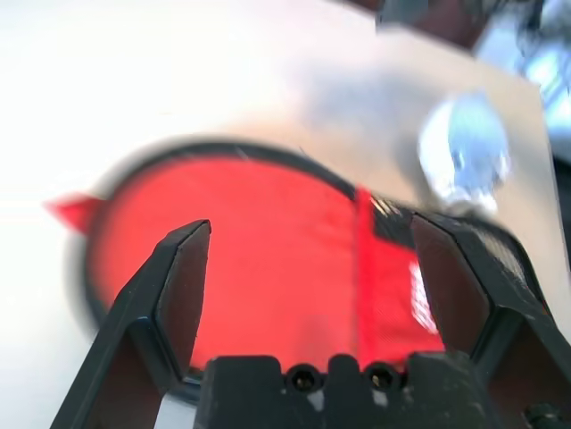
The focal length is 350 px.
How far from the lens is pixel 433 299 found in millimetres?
96

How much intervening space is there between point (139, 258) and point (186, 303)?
9.6cm

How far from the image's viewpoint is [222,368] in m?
0.061

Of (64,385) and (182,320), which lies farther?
(64,385)

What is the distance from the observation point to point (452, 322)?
0.276 feet

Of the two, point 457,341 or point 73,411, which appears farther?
point 457,341

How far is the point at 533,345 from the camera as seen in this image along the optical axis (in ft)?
0.201

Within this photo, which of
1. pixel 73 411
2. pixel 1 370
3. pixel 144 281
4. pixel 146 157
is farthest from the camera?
pixel 146 157

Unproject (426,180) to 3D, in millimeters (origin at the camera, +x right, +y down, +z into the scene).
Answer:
(118, -30, 297)

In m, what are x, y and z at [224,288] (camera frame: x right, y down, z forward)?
(-0.031, 0.036, 0.177)

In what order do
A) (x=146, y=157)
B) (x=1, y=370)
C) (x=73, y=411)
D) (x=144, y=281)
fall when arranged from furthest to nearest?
(x=146, y=157) > (x=1, y=370) > (x=144, y=281) > (x=73, y=411)

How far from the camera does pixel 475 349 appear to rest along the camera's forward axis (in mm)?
73

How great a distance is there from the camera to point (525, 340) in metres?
0.063

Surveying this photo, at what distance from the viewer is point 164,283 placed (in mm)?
80

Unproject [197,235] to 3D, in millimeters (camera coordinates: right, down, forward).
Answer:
(-26, 6, 104)

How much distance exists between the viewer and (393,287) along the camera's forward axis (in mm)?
202

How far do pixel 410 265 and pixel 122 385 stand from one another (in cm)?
18.4

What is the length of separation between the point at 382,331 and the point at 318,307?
3.5 cm

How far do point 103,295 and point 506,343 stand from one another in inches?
6.16

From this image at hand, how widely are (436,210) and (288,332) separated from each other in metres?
0.166

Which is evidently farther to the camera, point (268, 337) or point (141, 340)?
point (268, 337)

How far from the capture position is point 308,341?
16.9 cm

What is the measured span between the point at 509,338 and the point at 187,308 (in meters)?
0.073
